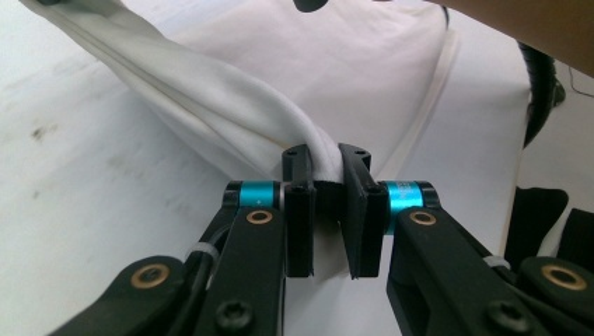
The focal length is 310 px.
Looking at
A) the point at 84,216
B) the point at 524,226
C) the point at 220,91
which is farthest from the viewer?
the point at 524,226

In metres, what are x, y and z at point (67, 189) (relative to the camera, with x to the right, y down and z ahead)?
(-0.121, 0.011, 0.159)

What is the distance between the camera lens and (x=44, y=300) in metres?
0.128

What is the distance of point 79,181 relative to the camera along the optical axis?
0.163 metres

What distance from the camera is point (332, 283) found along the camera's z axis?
0.147 m

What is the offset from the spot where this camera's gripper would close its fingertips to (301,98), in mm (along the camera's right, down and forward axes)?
(-6, -59, 112)

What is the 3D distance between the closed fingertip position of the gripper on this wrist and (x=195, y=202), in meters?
0.084

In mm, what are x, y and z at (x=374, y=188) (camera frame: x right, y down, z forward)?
(21, 5, 81)

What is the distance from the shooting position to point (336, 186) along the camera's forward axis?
0.329ft

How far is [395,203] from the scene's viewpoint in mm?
83

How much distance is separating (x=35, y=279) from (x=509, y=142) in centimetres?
30.5

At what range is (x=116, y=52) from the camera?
12.9 centimetres

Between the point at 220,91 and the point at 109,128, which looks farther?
the point at 109,128

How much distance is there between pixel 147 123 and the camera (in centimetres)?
19.3

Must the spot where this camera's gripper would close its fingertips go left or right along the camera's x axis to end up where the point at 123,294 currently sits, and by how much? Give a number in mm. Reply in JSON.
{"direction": "left", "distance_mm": 40}

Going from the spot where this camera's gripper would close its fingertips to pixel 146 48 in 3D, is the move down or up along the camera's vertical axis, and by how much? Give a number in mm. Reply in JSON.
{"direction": "up", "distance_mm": 58}

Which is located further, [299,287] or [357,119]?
[357,119]

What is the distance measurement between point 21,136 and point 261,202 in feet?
0.579

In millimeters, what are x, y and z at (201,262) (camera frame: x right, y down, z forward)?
(-21, 20, 66)

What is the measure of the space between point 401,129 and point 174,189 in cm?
15.8

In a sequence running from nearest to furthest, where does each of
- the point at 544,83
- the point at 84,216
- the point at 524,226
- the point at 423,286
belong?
the point at 423,286
the point at 84,216
the point at 544,83
the point at 524,226

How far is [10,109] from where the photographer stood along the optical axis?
18.5cm

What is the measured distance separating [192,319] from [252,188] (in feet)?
0.128

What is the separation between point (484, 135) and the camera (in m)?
0.235

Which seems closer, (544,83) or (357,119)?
(357,119)

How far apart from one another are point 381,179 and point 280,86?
0.104m

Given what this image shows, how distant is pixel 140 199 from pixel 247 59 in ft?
0.461
